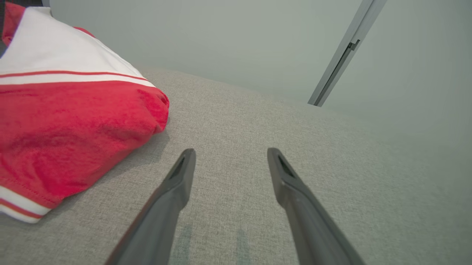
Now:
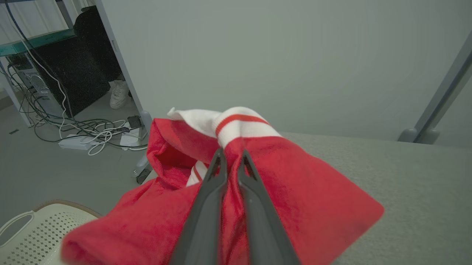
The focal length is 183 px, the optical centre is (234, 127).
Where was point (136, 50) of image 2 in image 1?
out of view
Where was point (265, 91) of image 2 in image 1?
[192, 53]
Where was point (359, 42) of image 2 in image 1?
[268, 23]
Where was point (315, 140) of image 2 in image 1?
[213, 81]
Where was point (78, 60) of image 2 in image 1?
out of view
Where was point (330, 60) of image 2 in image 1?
[246, 34]
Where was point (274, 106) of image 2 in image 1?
[199, 69]
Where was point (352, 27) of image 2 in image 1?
[263, 9]
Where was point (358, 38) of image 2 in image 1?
[267, 20]
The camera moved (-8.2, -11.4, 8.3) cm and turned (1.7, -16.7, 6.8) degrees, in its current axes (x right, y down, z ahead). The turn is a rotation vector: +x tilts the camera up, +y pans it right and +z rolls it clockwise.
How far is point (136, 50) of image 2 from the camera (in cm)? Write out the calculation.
In image 1: out of view, so can't triangulate
Depth ≈ 57.2 cm
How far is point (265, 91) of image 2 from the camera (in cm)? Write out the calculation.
In image 1: (192, 53)
Lens distortion: small
With the camera's turn undone = (192, 53) rotated by (-1.7, 16.7, -6.8) degrees = (238, 63)
Shift in y = 63 - 91 = -28 px
Pixels from centre = 63 - 127 = -64 px
Depth = (focal length * move down - pixels from centre * move ahead) / shift = (183 * (-11.4) - (-64) * 8.3) / (-28) = (-2086.2 - (-531.2)) / (-28) = -1555 / (-28) = 55.5 cm
